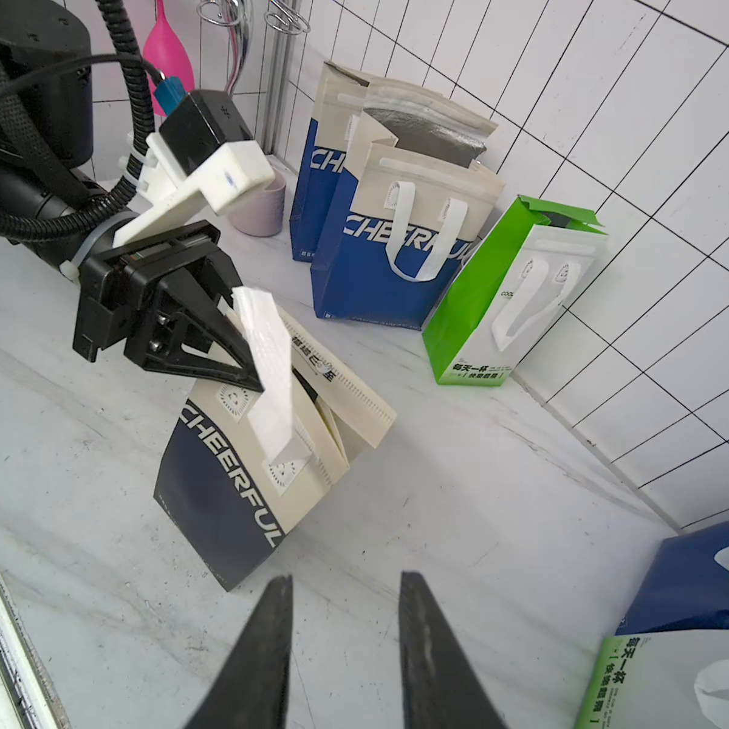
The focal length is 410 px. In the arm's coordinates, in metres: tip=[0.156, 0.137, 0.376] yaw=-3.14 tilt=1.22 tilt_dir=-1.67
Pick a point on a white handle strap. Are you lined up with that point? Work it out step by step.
White handle strap: pixel (271, 365)
Where the gripper would land if it went straight down: (232, 717)
Error right in the picture ≈ -0.025 m, ignoring height (the point only appears right of the landing spot because of the viewpoint)
Error up in the picture ≈ 0.141 m
Picture right, in the arm's axes = (cos(yaw), sin(yaw)) = (cos(-3.14), sin(-3.14)) = (-1.000, -0.002)
Picture up, in the arm's axes = (-sin(yaw), cos(yaw)) = (0.002, -1.000)
Move = error right × picture right + error up × picture up = -0.025 × (-1.000, -0.002) + 0.141 × (0.002, -1.000) = (0.025, -0.141) m
Target = tip + move = (0.156, 0.137) + (0.025, -0.141) = (0.181, -0.004) m
Distance to move = √(0.025² + (-0.141)²) = 0.143 m
Lined up (within 0.02 m)? 0.143 ≥ 0.02, so no
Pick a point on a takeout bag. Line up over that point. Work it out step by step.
Takeout bag: pixel (235, 479)
Where the gripper would land if it went straight down: (232, 717)
Error right in the picture ≈ -0.035 m
Error up in the picture ≈ 0.124 m
Picture right, in the arm's axes = (cos(yaw), sin(yaw)) = (cos(-3.14), sin(-3.14)) = (-1.000, -0.002)
Picture up, in the arm's axes = (-sin(yaw), cos(yaw)) = (0.002, -1.000)
Move = error right × picture right + error up × picture up = -0.035 × (-1.000, -0.002) + 0.124 × (0.002, -1.000) = (0.035, -0.124) m
Target = tip + move = (0.156, 0.137) + (0.035, -0.124) = (0.191, 0.013) m
Distance to move = √(0.035² + (-0.124)²) = 0.129 m
Lined up to begin with (within 0.02 m)? 0.129 ≥ 0.02, so no
